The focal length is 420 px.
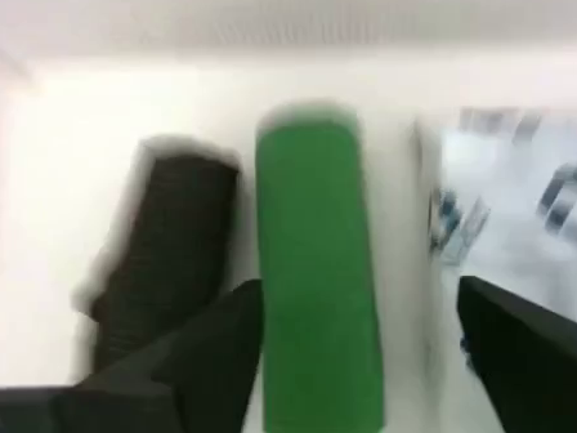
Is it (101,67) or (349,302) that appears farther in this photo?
(101,67)

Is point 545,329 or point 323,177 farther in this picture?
point 323,177

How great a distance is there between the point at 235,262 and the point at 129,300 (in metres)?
0.045

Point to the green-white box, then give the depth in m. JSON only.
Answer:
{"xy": [316, 272], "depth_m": 0.123}

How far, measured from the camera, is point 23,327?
169 mm

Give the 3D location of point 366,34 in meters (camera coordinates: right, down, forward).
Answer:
(0.031, -0.073, 0.165)

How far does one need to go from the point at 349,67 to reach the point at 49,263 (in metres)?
0.145

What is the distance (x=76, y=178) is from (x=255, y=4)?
0.101 meters

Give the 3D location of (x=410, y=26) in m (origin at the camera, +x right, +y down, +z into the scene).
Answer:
(0.048, -0.074, 0.160)

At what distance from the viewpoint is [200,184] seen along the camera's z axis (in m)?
0.136

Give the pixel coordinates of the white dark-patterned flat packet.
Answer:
(573, 227)

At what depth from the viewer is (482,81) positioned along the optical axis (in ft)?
0.532

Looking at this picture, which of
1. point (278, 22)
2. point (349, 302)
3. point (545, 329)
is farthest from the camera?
point (278, 22)

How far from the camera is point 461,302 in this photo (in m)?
0.101

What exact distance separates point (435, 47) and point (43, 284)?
0.603 ft

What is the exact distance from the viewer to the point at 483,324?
0.088 metres

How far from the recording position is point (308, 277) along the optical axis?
12.2 centimetres

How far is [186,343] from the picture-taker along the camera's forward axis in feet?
0.236

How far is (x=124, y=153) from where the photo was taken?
178mm
